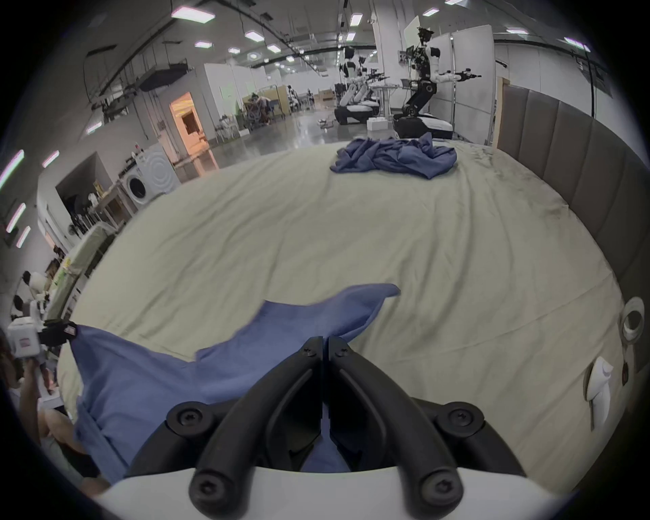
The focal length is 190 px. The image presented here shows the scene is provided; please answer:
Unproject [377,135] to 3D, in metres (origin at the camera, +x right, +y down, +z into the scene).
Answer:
(0.764, -1.797, 2.332)

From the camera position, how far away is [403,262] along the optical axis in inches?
9.74

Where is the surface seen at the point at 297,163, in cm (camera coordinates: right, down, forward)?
(-8.9, -31.5, 57.0)

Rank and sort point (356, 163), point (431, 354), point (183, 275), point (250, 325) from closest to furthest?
point (431, 354) < point (250, 325) < point (183, 275) < point (356, 163)

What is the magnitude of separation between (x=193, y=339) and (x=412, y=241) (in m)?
0.348

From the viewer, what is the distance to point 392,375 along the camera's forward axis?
0.526ft

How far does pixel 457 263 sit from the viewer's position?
0.230 metres

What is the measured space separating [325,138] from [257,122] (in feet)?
14.336

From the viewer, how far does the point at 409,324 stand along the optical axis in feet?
0.629

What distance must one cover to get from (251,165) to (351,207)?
53.8 cm

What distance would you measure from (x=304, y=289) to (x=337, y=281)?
0.142 ft

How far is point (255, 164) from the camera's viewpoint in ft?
2.179

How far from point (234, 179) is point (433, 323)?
690mm

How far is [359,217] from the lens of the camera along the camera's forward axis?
0.326 metres

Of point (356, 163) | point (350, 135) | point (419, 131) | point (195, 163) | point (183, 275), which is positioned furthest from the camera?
point (195, 163)

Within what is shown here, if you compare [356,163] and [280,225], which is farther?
[356,163]

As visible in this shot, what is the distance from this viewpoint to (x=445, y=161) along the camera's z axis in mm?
411

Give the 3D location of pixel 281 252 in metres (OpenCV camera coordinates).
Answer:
(-0.069, -0.014, 0.298)

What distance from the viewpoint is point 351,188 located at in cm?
40.0

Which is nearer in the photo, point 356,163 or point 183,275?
point 183,275

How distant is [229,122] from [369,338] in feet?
23.308

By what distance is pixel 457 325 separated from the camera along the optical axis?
177 millimetres

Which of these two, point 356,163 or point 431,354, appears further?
point 356,163
